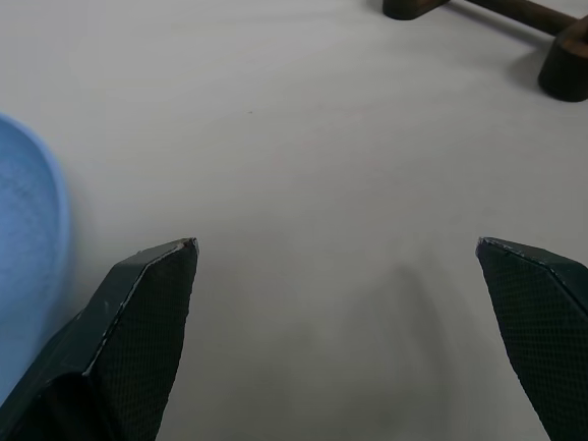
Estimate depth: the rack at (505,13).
roughly 18.9 cm
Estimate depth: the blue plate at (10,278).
roughly 12.5 cm
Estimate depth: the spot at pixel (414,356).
roughly 10.6 cm
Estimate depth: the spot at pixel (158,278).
roughly 7.8 cm
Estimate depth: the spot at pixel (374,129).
roughly 16.1 cm
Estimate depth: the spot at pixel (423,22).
roughly 21.0 cm
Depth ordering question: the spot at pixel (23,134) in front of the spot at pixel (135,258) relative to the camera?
no
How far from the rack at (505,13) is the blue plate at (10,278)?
roughly 23.3 cm
